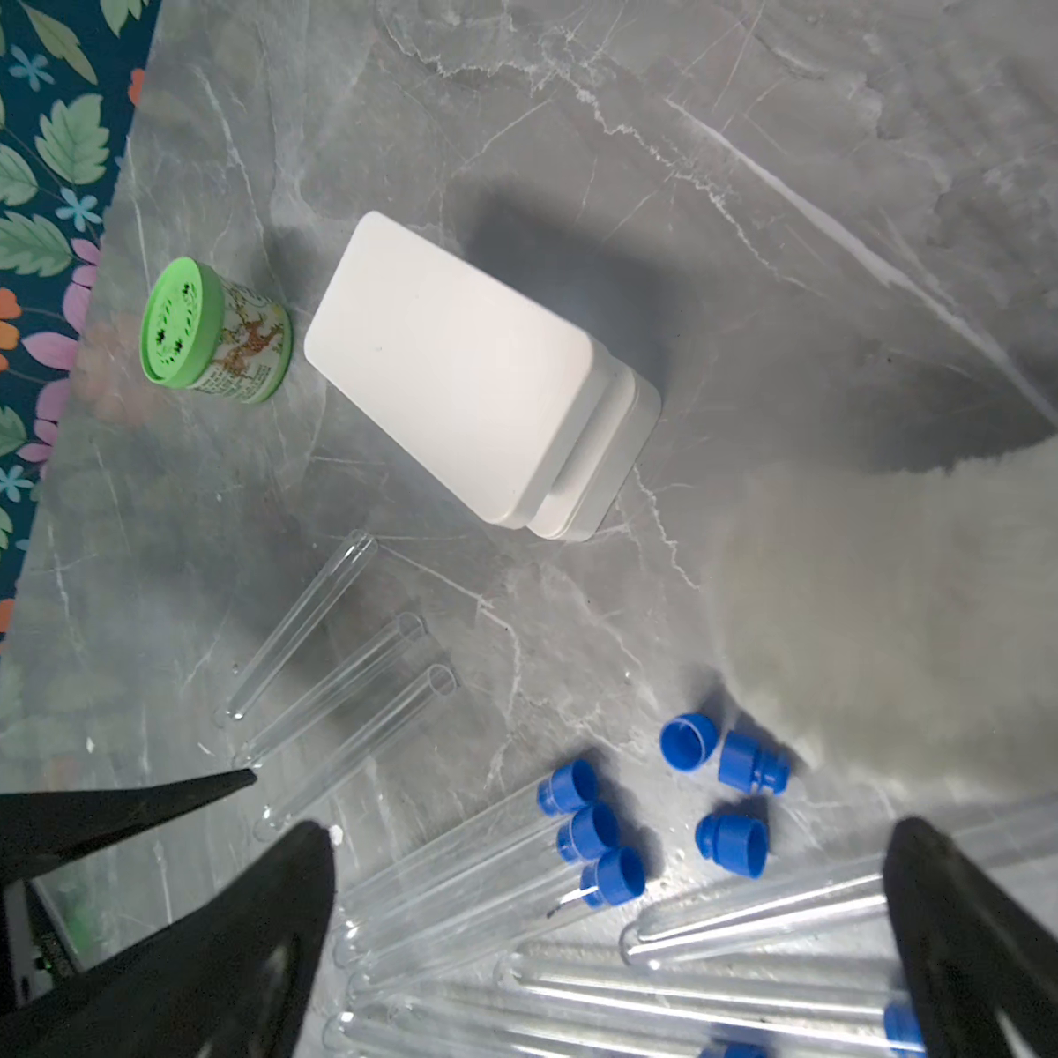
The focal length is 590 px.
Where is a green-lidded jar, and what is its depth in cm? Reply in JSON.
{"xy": [215, 332], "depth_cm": 31.8}
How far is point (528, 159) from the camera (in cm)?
27.9
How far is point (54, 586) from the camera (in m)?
0.50
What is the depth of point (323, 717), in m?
0.30
